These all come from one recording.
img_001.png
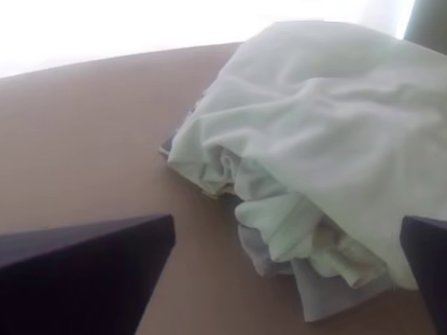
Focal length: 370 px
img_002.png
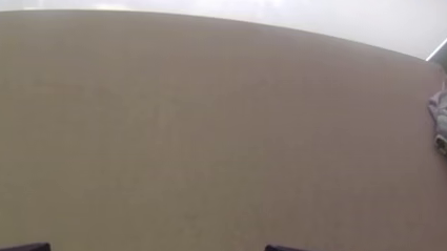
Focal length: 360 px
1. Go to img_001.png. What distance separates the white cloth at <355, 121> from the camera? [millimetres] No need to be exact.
256 mm.
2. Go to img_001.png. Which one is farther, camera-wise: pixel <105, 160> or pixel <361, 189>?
Pixel <105, 160>.
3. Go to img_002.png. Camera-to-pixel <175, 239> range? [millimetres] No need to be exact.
338 mm.
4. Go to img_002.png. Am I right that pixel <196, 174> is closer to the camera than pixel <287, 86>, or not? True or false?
True.
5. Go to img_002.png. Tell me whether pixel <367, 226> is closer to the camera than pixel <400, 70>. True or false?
True.
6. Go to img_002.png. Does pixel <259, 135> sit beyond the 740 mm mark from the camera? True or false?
False.
